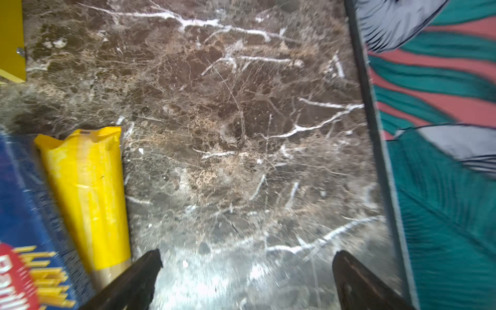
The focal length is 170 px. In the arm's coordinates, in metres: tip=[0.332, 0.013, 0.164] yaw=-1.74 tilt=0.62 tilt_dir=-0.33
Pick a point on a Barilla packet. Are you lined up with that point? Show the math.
Barilla packet: pixel (44, 276)
Where the gripper would land if it went straight down: (233, 214)
Offset right in the picture ≈ -0.183 m
Offset up in the picture ≈ -0.043 m
Picture right, in the arm's axes = (cos(yaw), sin(yaw)) = (cos(-1.74), sin(-1.74)) = (-0.168, -0.986)
Picture up, in the arm's axes = (-sin(yaw), cos(yaw)) = (0.986, -0.168)
Move = offset right × picture right + offset up × picture up = -0.183 × (-0.168, -0.986) + (-0.043) × (0.986, -0.168) = (-0.012, 0.188) m
New position = tip + move = (0.332, 0.013) + (-0.012, 0.188) = (0.320, 0.201) m
Distance to move = √((-0.012)² + 0.188²) = 0.188 m
Lined up (within 0.02 m)? 0.188 ≥ 0.02, so no
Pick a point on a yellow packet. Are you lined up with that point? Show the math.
Yellow packet: pixel (81, 160)
Where the gripper would land if it went straight down: (233, 214)
Offset right in the picture ≈ -0.183 m
Offset up in the picture ≈ 0.063 m
Picture right, in the arm's axes = (cos(yaw), sin(yaw)) = (cos(-1.74), sin(-1.74)) = (-0.168, -0.986)
Picture up, in the arm's axes = (-sin(yaw), cos(yaw)) = (0.986, -0.168)
Move = offset right × picture right + offset up × picture up = -0.183 × (-0.168, -0.986) + 0.063 × (0.986, -0.168) = (0.093, 0.170) m
New position = tip + move = (0.332, 0.013) + (0.093, 0.170) = (0.425, 0.183) m
Distance to move = √(0.093² + 0.170²) = 0.194 m
Lined up (within 0.02 m)? 0.194 ≥ 0.02, so no
